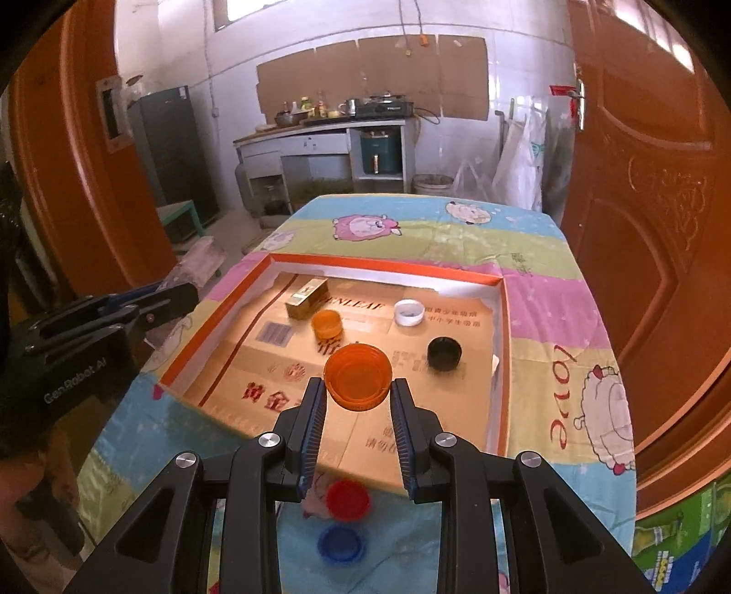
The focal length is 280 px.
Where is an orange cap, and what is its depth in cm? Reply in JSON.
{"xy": [359, 376], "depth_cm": 12.4}
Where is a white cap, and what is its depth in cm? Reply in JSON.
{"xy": [408, 312], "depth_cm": 28.3}
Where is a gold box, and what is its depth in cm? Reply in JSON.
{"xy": [307, 297], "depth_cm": 30.4}
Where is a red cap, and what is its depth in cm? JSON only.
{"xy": [348, 499], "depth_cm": 16.3}
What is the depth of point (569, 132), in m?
0.944
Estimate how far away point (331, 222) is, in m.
0.500
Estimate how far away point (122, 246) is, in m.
0.234
